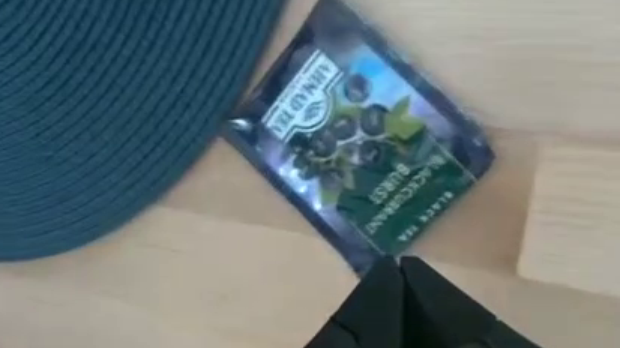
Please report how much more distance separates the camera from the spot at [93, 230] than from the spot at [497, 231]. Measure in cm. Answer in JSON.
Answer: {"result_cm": 6.9}
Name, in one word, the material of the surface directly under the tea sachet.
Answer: Wood
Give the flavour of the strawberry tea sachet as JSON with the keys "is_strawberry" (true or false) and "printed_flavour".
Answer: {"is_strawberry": false, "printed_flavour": "Blackcurrant Burst"}
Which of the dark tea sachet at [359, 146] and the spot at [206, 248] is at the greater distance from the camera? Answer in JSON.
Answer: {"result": "spot at [206, 248]"}
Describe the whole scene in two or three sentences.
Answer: A dark, shiny Ahmad Tea sachet with berries and leaves printed on it lies on a pale wooden surface. Part of a round, dark blue-green mat with concentric ridges is at the upper left. The black tip of the gripper reaches in from the bottom edge.
